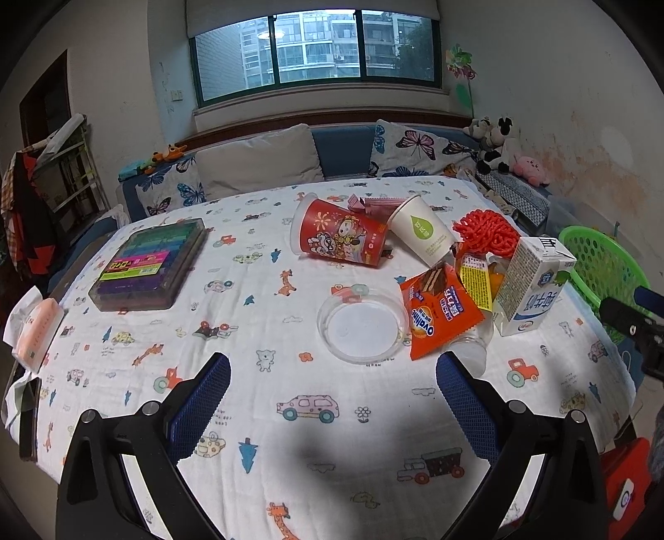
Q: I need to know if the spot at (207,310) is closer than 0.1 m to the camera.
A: No
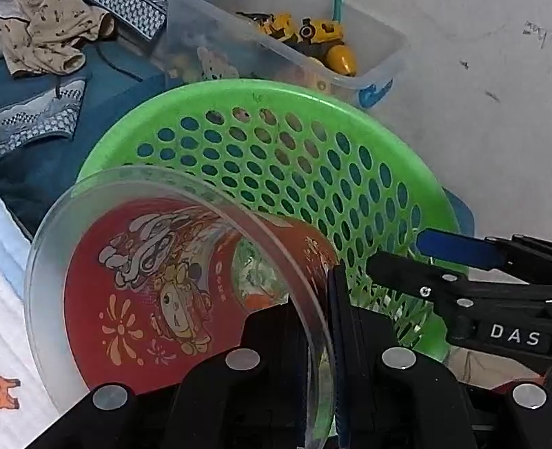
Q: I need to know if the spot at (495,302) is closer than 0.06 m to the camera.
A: No
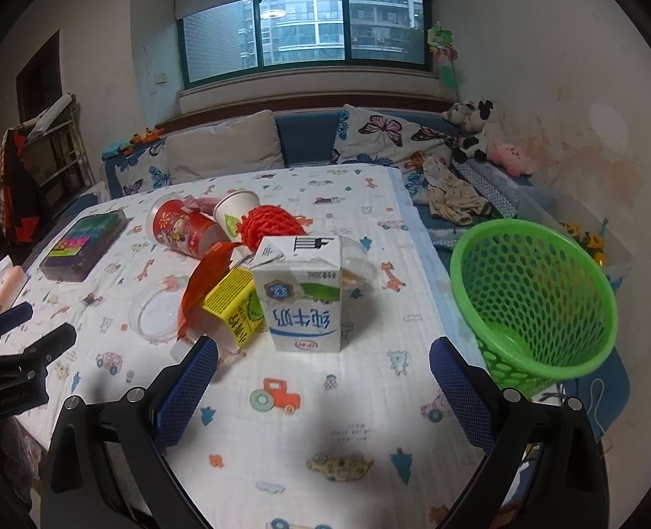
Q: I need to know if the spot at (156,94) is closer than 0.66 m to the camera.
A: No
